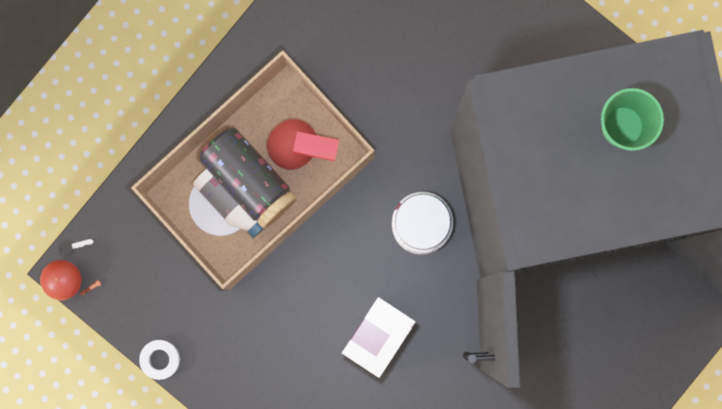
Give me the range from the camera to the jar at (247, 177). No need to be exact. Write numbers in words.
Two hundred fifty-four centimetres
The spot at (245, 149) closer than the spot at (711, 156)? (Y/N)
N
Find how much deeper the box at (378, 337) is than the spot at (713, 165) in this image. No need to be exact. Write numbers in words.
Forty-two centimetres
Distance of the spot at (468, 199) from the lens? No need to be exact. Write numbers in words.
Two hundred fifty-four centimetres
What's the distance to the spot at (163, 334) from the camera position? No need to be exact. Write numbers in words.
Two hundred sixty-five centimetres
Estimate the camera's range to the spot at (294, 217). No need to be exact. Write numbers in words.
Two hundred sixty-five centimetres
How far apart, point to point, are the jar at (247, 177) and the box at (378, 337)? No need to be exact. Write numbers in words.
Thirty-one centimetres
How far is the spot at (218, 388) from me, looking through this camera? No need to be exact. Write numbers in words.
Two hundred sixty-four centimetres
